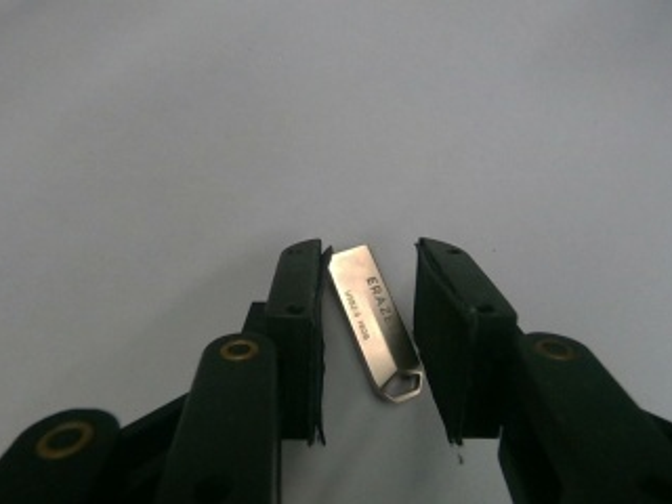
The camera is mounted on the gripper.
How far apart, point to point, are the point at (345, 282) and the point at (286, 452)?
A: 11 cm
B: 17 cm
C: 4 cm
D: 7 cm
C
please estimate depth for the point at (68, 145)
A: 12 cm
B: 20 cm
A
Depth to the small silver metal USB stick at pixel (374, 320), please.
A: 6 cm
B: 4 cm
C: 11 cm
C
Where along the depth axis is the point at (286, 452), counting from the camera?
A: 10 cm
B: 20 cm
A
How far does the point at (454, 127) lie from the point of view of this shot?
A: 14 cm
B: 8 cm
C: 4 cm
A
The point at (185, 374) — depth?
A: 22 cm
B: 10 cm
B
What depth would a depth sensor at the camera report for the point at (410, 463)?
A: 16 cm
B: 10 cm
B
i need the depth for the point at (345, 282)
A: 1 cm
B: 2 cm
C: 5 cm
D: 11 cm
D
